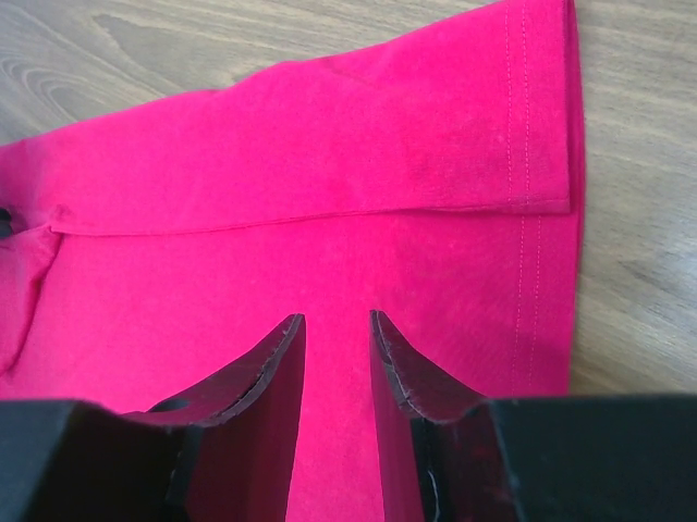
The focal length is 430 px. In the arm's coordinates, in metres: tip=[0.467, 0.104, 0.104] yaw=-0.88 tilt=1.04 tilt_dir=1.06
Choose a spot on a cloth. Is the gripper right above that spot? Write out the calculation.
Cloth: pixel (398, 176)
Where the gripper would land: (415, 310)
Gap right in the image ≈ -0.002 m
Gap up in the image ≈ 0.062 m
Image right, in the arm's axes = (cos(yaw), sin(yaw)) = (cos(-0.88), sin(-0.88)) = (0.637, -0.771)
Image up, in the arm's axes = (-sin(yaw), cos(yaw)) = (0.771, 0.637)
Move = gap right × image right + gap up × image up = -0.002 × (0.637, -0.771) + 0.062 × (0.771, 0.637) = (0.047, 0.041) m
Target = tip + move = (0.467, 0.104) + (0.047, 0.041) = (0.514, 0.145) m
Length of the move = √(0.047² + 0.041²) = 0.062 m
Lined up (within 0.02 m)? 0.062 ≥ 0.02, so no
